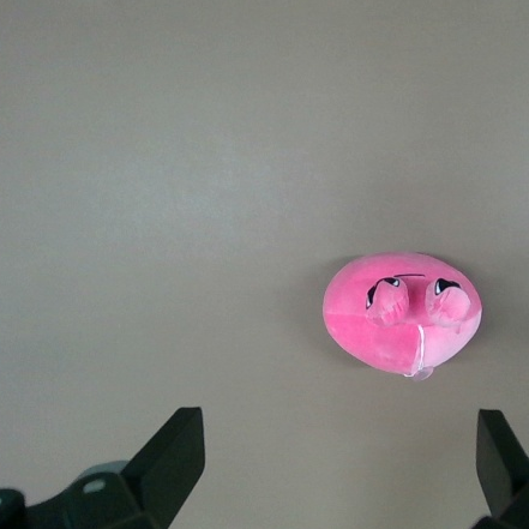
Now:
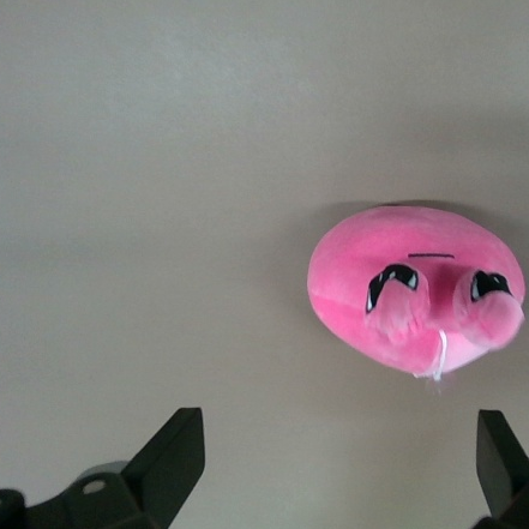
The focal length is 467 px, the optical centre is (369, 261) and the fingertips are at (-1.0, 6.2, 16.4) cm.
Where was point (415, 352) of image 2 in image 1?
[403, 346]
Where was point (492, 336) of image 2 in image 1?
[450, 315]
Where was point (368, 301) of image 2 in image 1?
[367, 302]
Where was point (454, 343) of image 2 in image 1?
[428, 335]
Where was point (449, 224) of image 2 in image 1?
[422, 258]
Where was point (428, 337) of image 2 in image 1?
[411, 332]
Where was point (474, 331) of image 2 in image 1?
[438, 315]
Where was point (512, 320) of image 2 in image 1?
[463, 304]
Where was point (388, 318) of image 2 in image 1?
[380, 304]
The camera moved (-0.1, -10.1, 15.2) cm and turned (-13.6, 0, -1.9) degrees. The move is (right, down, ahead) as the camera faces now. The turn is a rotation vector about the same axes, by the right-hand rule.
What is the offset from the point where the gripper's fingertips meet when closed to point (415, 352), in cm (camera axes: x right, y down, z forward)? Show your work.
Match in image 1: (403, 346)
Lens distortion: small
Without the rotation = (403, 346) rotated by (13.6, 0, 1.9) degrees = (402, 235)
Disparity in y = 235 − 352 = -117 px
Pixels from centre = 235 − 261 = -26 px
Depth = (focal length × move down − pixels from centre × move ahead) / disparity = (467 × (-10.1) − (-26) × 15.2) / (-117) = (-4716.7 − (-395.2)) / (-117) = -4321.5 / (-117) = 36.9 cm
Right of the camera = (x − centre x) × depth / focal length = (415 − 369) × 36.9 / 467 = 3.6 cm
Down from the camera = (y − centre y) × depth / focal length = (352 − 261) × 36.9 / 467 = 7.2 cm
Offset = (right, down, depth) − fingertips = (3.6, 7.2, 36.9) − (-1.0, 6.2, 16.4) = (4.6, 1.0, 20.5) cm
Between the fingers? no
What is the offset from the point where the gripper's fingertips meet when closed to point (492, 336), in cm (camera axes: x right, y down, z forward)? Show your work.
Match in image 1: (450, 315)
Lens distortion: small
Without the rotation = (450, 315) rotated by (13.6, 0, 1.9) degrees = (450, 206)
Disparity in y = 206 − 336 = -130 px
Pixels from centre = 206 − 261 = -55 px
Depth = (focal length × move down − pixels from centre × move ahead) / disparity = (467 × (-10.1) − (-55) × 15.2) / (-130) = (-4716.7 − (-836)) / (-130) = -3880.7 / (-130) = 29.9 cm
Right of the camera = (x − centre x) × depth / focal length = (492 − 369) × 29.9 / 467 = 7.9 cm
Down from the camera = (y − centre y) × depth / focal length = (336 − 261) × 29.9 / 467 = 4.8 cm
Offset = (right, down, depth) − fingertips = (7.9, 4.8, 29.9) − (-1.0, 6.2, 16.4) = (8.9, -1.4, 13.5) cm
Between the fingers? no
